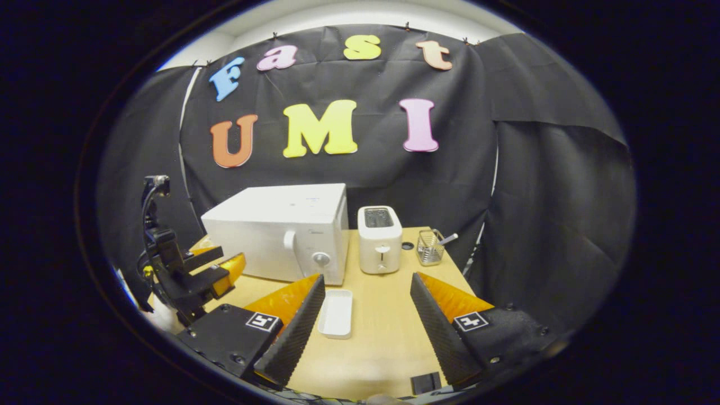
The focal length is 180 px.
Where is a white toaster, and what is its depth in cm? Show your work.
Position in the image: (381, 241)
Edges: (359, 239), (401, 239)
Span in the image = 401 − 359 = 42 px
True span ≈ 11.5 cm
Depth = focal length × true span / span in the image = 180 × 11.5 / 42 = 49.3 cm
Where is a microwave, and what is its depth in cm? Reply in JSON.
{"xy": [281, 239], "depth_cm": 39.4}
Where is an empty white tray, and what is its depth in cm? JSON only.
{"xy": [336, 313], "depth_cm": 36.1}
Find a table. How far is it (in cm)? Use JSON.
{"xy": [382, 337], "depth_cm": 30.1}
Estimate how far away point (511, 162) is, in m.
0.610
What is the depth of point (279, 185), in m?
0.841
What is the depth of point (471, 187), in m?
0.819
